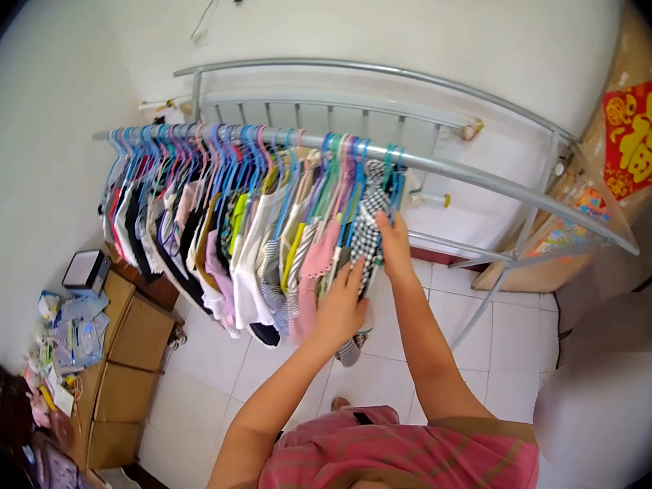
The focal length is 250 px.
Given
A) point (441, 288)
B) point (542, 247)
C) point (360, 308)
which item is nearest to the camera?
point (360, 308)

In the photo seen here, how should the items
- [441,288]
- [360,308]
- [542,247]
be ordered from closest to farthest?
[360,308] → [542,247] → [441,288]

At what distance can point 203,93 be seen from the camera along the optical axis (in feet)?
3.069

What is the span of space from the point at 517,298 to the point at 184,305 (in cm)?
233.5

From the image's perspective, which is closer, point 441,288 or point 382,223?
point 382,223

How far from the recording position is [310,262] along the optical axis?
448 mm

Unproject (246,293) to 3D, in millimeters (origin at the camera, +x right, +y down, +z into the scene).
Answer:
(-167, 102, 501)

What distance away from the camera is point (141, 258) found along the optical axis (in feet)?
1.939

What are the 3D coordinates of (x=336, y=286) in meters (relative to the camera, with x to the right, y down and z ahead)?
(0.017, 0.070, 0.416)

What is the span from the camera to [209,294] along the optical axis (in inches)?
23.51

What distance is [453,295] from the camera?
4.623 feet

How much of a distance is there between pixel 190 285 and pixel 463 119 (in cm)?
109.2

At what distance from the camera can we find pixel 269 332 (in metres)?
0.751

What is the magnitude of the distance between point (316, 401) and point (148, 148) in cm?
133.0

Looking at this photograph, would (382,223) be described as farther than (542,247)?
No

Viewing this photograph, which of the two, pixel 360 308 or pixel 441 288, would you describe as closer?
pixel 360 308

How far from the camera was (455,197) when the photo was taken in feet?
4.070

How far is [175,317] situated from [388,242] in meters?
1.383

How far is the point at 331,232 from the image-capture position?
1.513 feet

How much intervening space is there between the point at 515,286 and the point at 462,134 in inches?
45.00

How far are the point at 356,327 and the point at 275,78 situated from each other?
3.131 ft

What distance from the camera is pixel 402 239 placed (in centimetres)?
42.9

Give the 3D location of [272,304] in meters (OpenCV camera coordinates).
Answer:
(-0.114, 0.130, 0.522)
